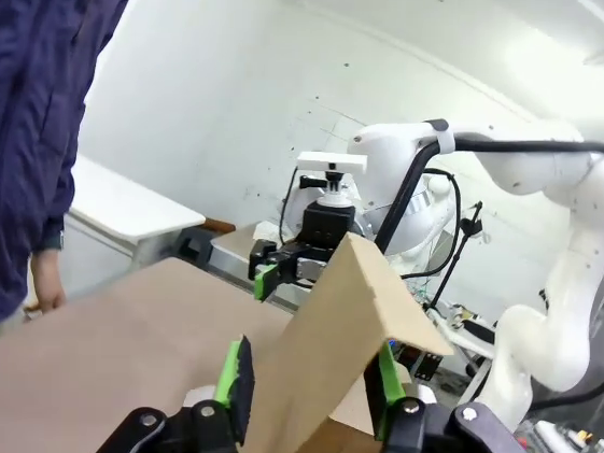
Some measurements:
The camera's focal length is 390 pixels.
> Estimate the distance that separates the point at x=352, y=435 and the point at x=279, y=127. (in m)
around 3.00 m
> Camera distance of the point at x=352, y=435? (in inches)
around 14 in
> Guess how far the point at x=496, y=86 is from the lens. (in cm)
around 295 cm
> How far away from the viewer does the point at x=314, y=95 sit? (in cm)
around 313 cm
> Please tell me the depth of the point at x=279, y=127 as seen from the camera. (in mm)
around 3166 mm
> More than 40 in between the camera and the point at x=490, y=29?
yes
